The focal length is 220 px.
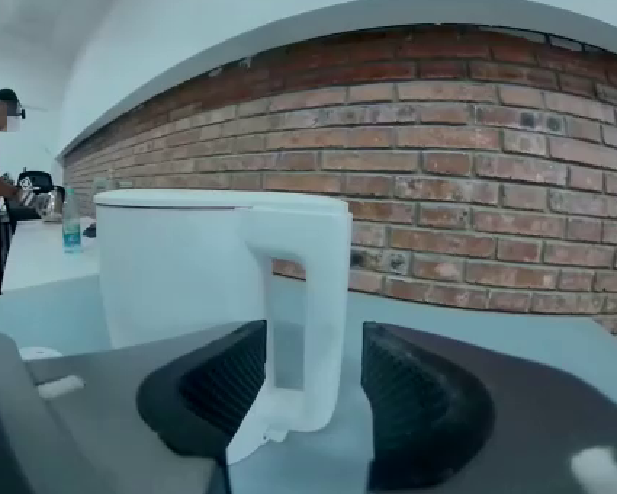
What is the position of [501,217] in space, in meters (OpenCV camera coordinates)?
(0.420, -0.053, 0.378)

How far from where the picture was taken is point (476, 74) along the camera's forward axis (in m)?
0.33

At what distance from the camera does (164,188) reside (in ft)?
2.72

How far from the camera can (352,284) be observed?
0.55 m

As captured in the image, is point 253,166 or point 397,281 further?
point 253,166

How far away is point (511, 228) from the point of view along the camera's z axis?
0.37 metres

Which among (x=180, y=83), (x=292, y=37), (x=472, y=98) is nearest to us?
(x=472, y=98)

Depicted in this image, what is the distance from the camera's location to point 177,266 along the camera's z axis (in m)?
0.12

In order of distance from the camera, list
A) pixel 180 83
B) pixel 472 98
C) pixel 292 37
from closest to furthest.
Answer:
1. pixel 472 98
2. pixel 292 37
3. pixel 180 83

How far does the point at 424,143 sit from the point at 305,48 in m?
0.44

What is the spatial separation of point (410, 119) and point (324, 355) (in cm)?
51.0

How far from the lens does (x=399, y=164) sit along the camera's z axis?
1.487ft

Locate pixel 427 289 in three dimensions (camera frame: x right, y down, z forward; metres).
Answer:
(0.277, 0.106, 0.475)

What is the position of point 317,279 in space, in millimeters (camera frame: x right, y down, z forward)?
(5, 19, 129)

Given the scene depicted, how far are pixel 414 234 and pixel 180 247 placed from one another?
18.63 inches

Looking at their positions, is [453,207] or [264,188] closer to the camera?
[453,207]

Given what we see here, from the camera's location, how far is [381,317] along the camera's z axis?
0.44m

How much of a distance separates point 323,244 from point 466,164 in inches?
18.23

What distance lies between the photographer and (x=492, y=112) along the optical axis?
13.29 inches

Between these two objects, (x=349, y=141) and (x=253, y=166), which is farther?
(x=253, y=166)

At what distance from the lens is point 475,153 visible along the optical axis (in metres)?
0.38

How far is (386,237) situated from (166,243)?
464 mm

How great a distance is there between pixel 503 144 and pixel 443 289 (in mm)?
356
